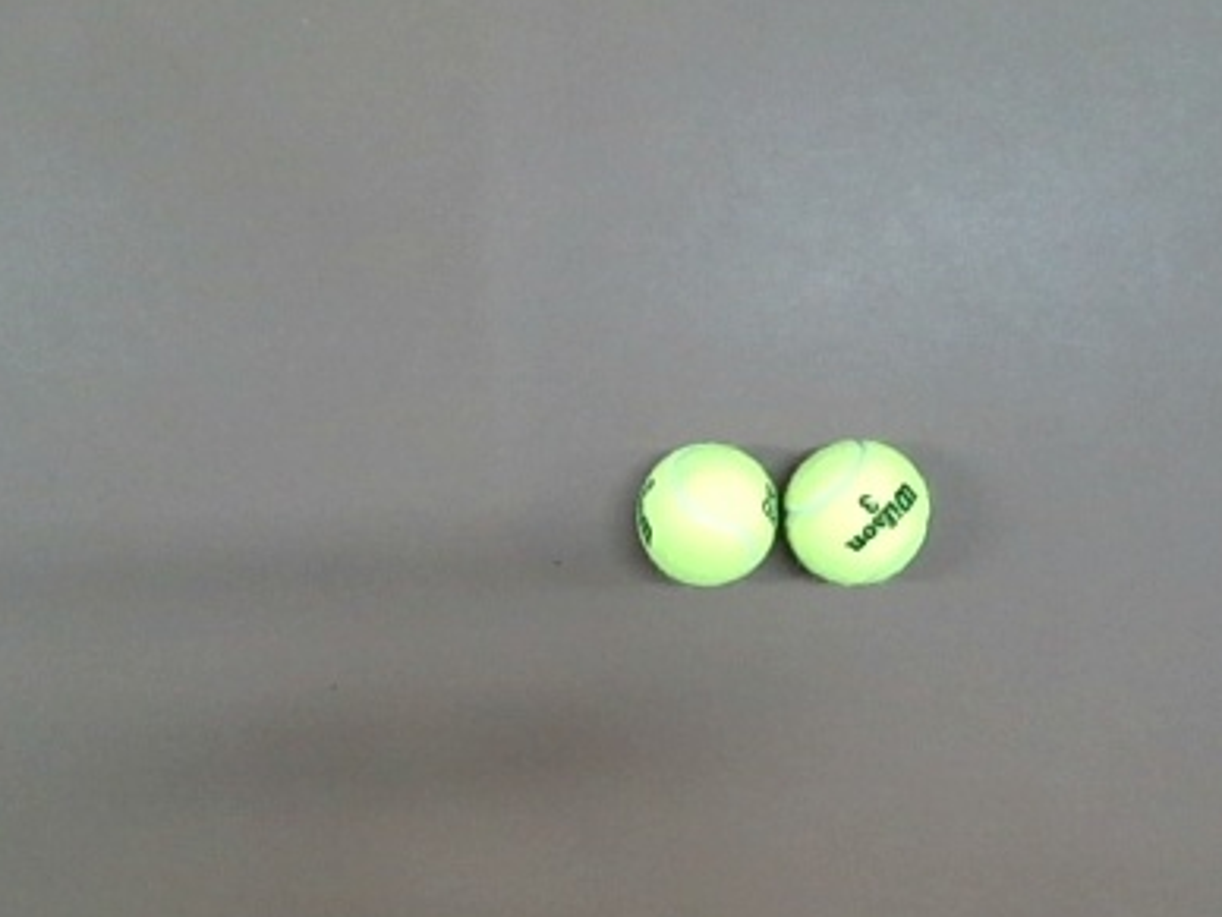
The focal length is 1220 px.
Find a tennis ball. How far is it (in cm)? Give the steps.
Location: (710, 496)
Edges: (637, 515), (776, 515)
Span in the image = 776 - 637 = 139 px
Real span ~ 6.4 cm
Distance = focal length * real span / span in the image = 1220 * 6.4 / 139 = 56.2 cm
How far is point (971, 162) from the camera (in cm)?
58.5
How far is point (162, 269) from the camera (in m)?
0.61
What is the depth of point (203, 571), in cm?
63.3
